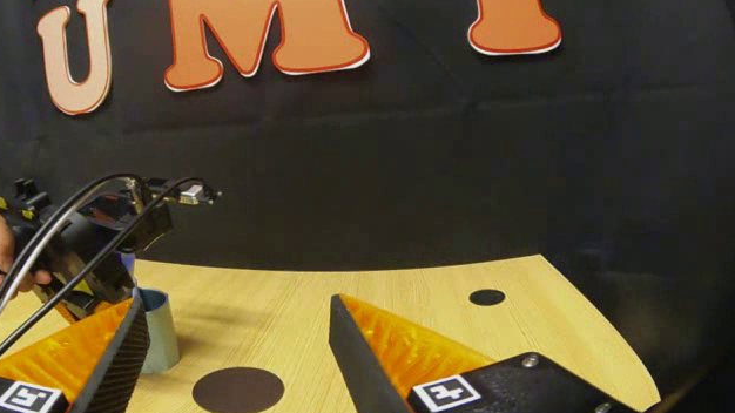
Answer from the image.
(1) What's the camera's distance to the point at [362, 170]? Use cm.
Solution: Roughly 55.7 cm from the viewpoint.
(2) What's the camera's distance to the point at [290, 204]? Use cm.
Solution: Roughly 59.4 cm from the viewpoint.
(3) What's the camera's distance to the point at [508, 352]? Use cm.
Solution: Roughly 36.8 cm from the viewpoint.
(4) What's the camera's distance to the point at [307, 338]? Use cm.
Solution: Roughly 43.3 cm from the viewpoint.
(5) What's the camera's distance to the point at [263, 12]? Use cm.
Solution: Roughly 47.6 cm from the viewpoint.
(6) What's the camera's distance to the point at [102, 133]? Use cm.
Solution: Roughly 59.8 cm from the viewpoint.
